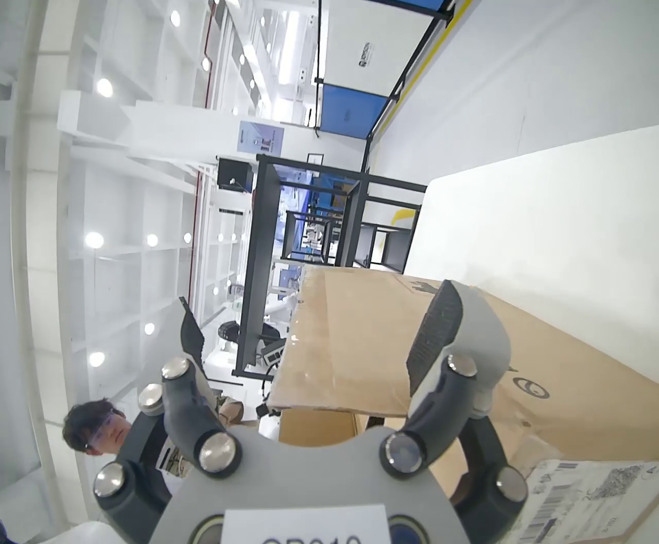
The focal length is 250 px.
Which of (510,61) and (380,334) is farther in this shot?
(510,61)

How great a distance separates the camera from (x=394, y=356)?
6.18 inches

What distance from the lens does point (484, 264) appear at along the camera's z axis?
387 millimetres

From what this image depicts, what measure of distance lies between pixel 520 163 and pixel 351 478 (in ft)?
1.429

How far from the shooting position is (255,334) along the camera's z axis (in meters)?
1.016

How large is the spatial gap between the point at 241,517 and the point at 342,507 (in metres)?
0.022

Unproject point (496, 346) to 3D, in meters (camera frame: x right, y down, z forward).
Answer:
(0.053, 0.024, 0.073)

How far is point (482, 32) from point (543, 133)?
1.075m

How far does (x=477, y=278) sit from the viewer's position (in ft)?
1.308

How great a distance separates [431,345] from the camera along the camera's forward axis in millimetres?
85

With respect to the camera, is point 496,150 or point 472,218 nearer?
point 472,218

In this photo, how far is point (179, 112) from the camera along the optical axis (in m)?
3.610

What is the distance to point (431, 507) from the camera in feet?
0.171

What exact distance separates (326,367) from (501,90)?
1.779 m

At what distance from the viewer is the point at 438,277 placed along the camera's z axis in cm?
51.8

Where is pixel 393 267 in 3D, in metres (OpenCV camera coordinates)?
(0.566, -0.006, 1.968)

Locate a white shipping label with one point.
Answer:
[581, 493]

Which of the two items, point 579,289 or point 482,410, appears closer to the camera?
point 482,410
